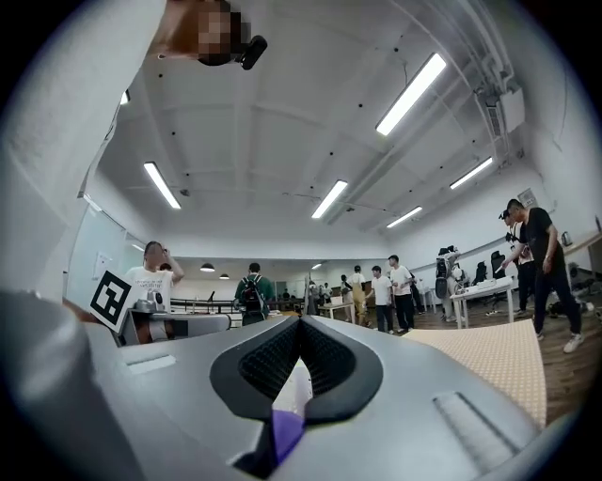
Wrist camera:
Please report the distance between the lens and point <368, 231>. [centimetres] 514.4
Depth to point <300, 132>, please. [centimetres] 209.3
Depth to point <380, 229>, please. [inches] 209.9
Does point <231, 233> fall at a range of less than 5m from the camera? yes
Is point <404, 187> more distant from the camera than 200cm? yes
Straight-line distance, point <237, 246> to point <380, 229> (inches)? 206.9
